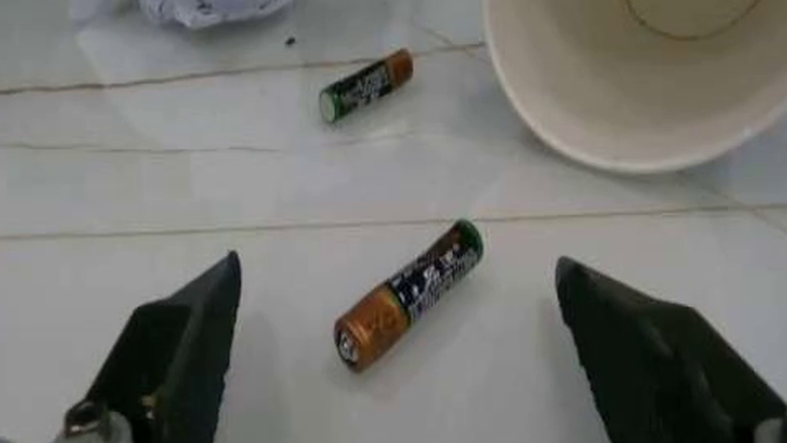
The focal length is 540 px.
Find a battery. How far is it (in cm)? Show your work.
Pixel: (409, 296)
Edge pixels: (339, 355), (479, 233)
Span in the image = √((479 − 339)² + (355 − 233)²) = 186 px
Actual span ≈ 4.6 cm
Depth = focal length × actual span / span in the image = 540 × 4.6 / 186 = 13.4 cm
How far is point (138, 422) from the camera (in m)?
0.09
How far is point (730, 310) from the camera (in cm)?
12.4
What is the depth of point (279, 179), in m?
0.18
